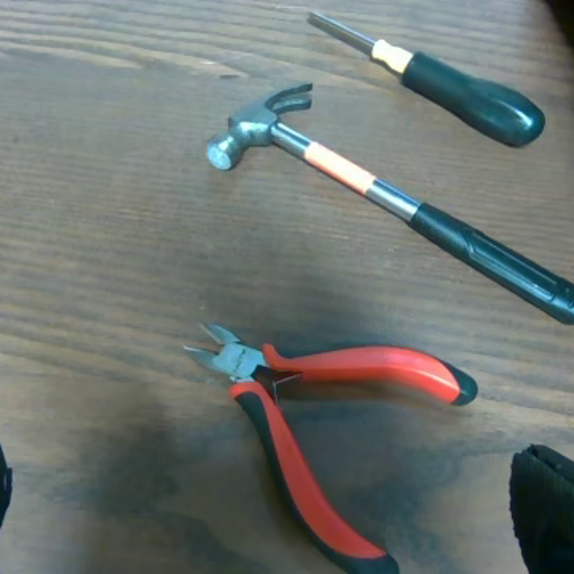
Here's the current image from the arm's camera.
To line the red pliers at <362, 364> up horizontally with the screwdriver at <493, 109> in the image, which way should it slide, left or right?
right
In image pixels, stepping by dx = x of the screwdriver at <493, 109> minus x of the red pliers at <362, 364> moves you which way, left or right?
right
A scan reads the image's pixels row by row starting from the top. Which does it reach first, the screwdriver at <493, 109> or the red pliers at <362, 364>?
the screwdriver
